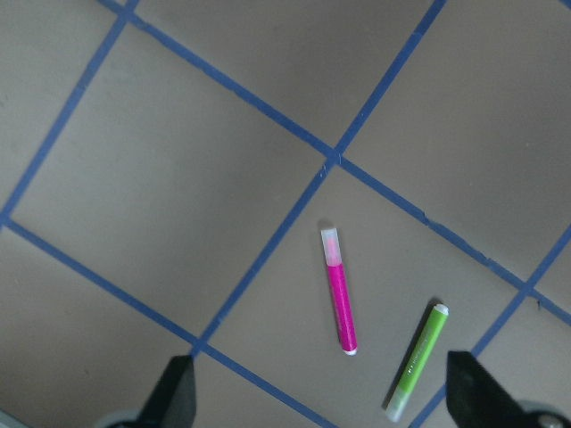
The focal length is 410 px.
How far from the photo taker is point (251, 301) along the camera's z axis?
427 millimetres

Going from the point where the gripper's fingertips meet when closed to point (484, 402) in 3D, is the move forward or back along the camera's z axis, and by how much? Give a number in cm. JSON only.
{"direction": "back", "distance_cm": 4.3}

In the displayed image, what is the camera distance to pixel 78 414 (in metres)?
0.448

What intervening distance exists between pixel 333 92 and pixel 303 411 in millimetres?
332

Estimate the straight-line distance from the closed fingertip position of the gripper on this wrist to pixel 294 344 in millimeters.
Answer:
284

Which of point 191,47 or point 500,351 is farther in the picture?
point 500,351

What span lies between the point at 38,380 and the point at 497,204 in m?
0.511

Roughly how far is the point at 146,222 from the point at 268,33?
21.8cm

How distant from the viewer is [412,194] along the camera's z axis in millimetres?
408

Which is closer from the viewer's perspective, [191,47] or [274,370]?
[191,47]

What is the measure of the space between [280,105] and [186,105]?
91 millimetres

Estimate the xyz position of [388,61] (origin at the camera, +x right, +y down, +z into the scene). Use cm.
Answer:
(9.5, -14.3, 39.0)

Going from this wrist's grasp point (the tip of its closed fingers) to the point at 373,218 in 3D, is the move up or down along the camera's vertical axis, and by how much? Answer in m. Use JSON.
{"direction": "up", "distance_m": 0.053}

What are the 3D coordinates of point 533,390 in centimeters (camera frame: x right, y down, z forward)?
(26.0, 18.6, 43.6)

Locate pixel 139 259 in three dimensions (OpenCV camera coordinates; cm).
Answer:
(-15.0, 4.7, 42.2)

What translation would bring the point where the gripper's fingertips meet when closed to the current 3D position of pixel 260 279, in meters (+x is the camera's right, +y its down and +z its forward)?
(-0.039, 0.009, 0.263)

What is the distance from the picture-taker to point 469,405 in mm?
127

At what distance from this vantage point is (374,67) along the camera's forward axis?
391 mm

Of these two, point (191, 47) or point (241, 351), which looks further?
point (241, 351)

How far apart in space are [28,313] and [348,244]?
1.115ft

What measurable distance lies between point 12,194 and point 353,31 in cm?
37.1

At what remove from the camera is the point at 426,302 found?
42.4 cm

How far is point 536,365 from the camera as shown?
0.431 meters

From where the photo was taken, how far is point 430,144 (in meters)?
0.401

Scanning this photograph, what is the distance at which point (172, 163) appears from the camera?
0.407 meters
